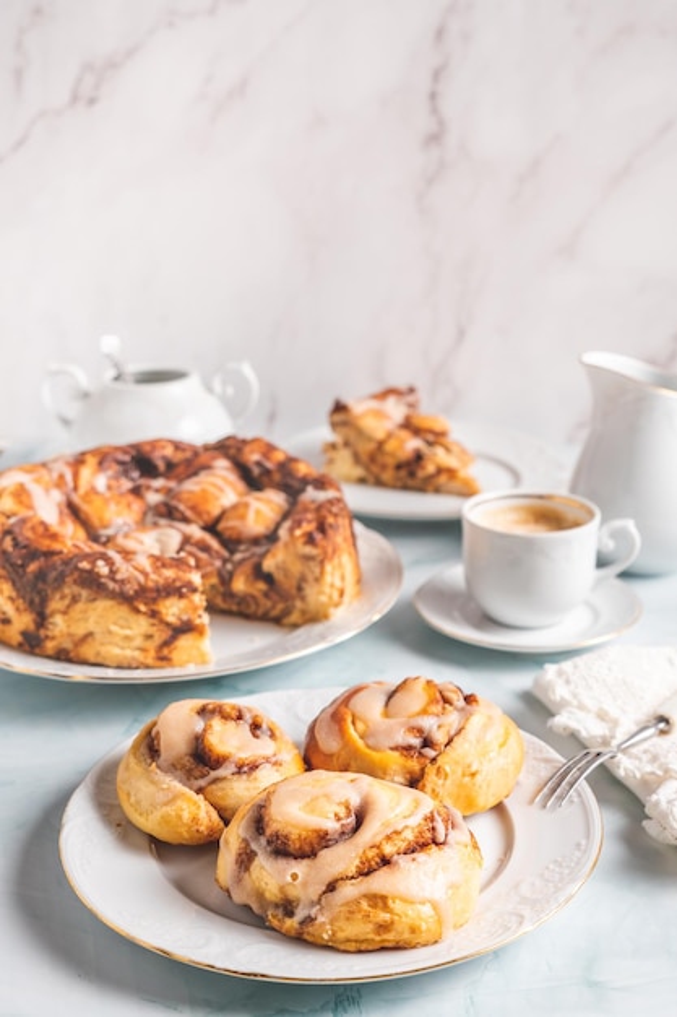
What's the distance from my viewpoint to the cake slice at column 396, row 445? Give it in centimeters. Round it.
118 cm or so.
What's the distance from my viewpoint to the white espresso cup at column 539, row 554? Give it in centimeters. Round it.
97 cm or so.
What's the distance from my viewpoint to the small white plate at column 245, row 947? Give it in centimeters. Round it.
73 cm or so.
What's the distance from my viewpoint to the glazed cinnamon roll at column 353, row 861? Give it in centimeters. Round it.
73 cm or so.
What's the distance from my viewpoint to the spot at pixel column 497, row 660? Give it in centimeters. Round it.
97 cm or so.
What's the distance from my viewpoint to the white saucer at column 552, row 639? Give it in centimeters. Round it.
97 cm or so.
